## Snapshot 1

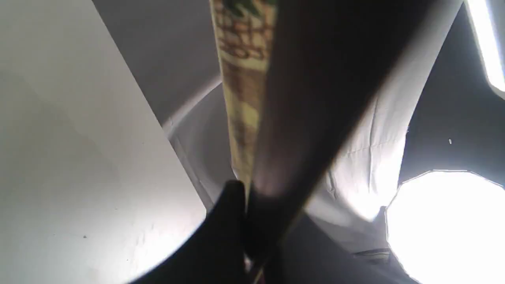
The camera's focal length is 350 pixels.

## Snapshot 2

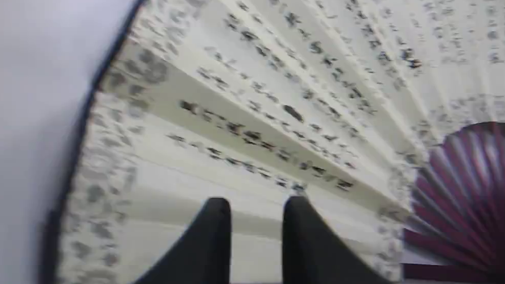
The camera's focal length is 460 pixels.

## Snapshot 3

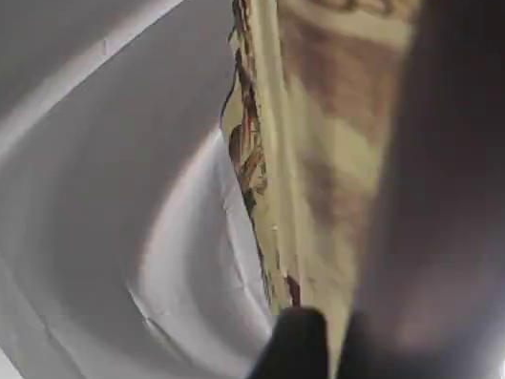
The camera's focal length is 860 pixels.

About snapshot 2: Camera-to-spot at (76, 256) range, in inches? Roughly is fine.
8in.
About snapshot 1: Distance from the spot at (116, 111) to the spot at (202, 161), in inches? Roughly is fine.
49in.
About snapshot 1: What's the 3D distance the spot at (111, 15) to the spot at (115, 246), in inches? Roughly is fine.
35in.
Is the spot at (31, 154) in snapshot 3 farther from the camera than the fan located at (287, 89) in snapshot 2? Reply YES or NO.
YES.
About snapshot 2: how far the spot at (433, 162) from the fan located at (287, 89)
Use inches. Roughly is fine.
5in.
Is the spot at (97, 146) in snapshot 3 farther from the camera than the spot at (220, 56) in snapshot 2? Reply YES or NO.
YES.
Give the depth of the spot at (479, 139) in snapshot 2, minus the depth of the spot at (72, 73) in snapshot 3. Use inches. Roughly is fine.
-41in.
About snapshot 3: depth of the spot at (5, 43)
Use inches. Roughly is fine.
52in.
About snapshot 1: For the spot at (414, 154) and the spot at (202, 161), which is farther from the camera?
The spot at (414, 154).
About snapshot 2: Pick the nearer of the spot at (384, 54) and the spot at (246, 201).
The spot at (246, 201).
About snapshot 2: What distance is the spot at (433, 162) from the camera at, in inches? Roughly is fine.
13in.
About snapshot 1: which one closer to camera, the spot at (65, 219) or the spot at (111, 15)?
The spot at (65, 219).
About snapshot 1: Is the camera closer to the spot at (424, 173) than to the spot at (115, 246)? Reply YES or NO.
NO.
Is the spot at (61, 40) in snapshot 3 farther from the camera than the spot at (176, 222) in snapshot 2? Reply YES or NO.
YES.
